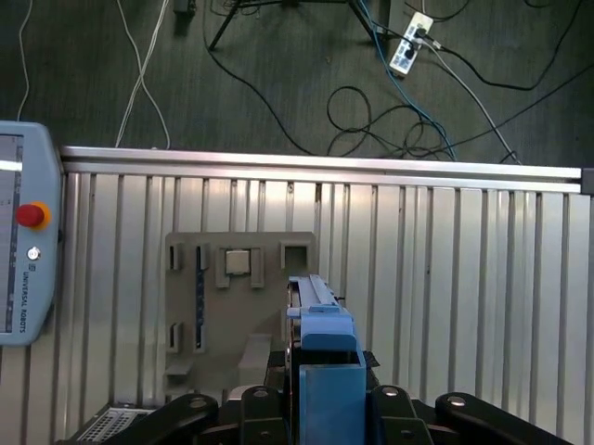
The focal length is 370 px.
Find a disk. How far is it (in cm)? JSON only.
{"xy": [322, 330], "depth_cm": 12.5}
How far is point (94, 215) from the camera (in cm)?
52.0
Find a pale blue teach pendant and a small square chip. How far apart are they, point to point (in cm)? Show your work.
Pale blue teach pendant: at (24, 232), depth ≈ 48.0 cm
Small square chip: at (238, 263), depth ≈ 50.2 cm
Difference in the image plane ≈ 28.2 cm
Depth difference = 50.2 - 48.0 = 2.2 cm
Distance = √(difference in the image plane² + depth difference²) = √(28.2² + 2.2²) = 28.3 cm
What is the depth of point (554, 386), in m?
0.521
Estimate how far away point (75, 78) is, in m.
1.374
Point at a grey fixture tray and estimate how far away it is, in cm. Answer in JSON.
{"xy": [185, 279], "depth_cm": 50.8}
